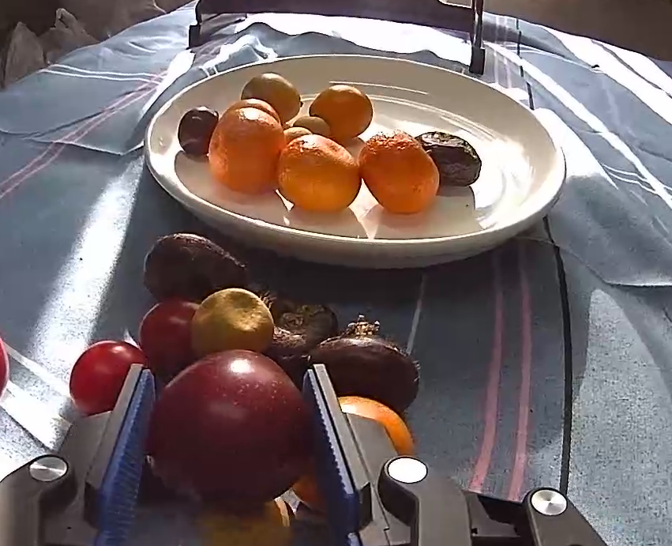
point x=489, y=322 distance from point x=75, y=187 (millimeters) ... 257
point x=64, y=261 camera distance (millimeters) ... 225
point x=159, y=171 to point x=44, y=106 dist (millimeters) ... 259
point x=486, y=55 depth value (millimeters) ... 533
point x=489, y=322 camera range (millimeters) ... 211
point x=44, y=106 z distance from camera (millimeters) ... 378
